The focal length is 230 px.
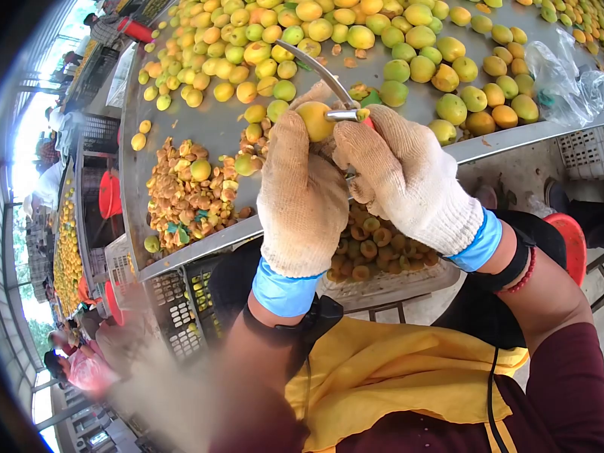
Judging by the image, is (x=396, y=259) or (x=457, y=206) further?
(x=396, y=259)

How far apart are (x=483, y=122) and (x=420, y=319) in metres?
0.689

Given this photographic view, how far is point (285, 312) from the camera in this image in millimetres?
215

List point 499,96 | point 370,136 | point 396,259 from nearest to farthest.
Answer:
point 370,136
point 499,96
point 396,259

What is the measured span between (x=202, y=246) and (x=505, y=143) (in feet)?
1.624

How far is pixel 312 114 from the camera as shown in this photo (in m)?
0.164

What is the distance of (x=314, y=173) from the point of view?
7.76 inches

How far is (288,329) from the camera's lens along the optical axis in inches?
9.50

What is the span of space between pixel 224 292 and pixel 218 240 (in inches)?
3.65

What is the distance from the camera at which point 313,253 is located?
0.630 feet

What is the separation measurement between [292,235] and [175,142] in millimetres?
505

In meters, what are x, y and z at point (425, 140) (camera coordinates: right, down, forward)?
(0.083, -0.061, 0.137)

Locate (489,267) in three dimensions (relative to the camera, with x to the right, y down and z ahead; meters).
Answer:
(0.157, 0.035, 0.148)

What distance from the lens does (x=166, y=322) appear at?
2.833 feet

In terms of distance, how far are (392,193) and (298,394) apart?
1.187 feet

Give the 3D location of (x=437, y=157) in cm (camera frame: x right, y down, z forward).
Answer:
(9.5, -5.0, 13.9)

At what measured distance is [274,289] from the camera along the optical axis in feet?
0.675

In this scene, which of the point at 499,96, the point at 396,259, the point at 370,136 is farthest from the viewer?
the point at 396,259

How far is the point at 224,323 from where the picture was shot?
12.45 inches

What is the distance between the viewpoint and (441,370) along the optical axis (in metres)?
0.237

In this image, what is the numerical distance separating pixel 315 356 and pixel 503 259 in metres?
0.303

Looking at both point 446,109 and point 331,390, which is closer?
point 446,109

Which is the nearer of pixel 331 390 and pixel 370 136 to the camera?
pixel 370 136
